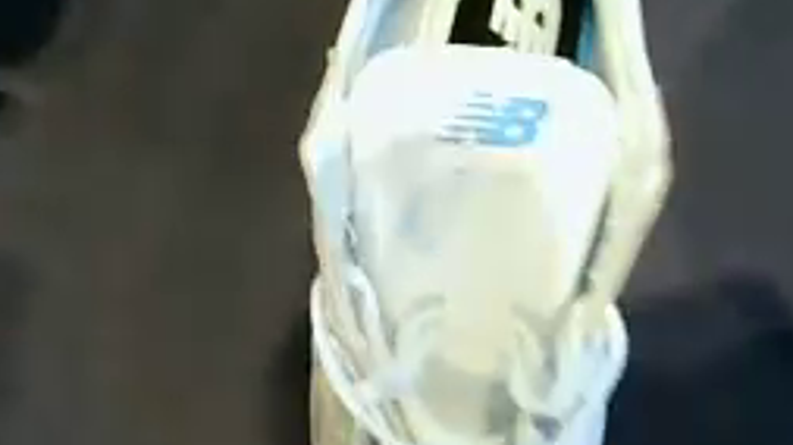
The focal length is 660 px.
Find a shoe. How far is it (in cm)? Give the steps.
Pixel: (477, 277)
Opposite edges: (307, 193), (630, 271)
Size in pixels = sqrt((630 - 307)^2 + (271 - 193)^2) = 332 px
Physical size: about 8.8 cm
Depth = focal length * physical size / size in pixels = 660 * 8.8 / 332 = 17.5 cm
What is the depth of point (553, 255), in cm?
17.1
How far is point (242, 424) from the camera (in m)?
0.264
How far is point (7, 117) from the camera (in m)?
0.275
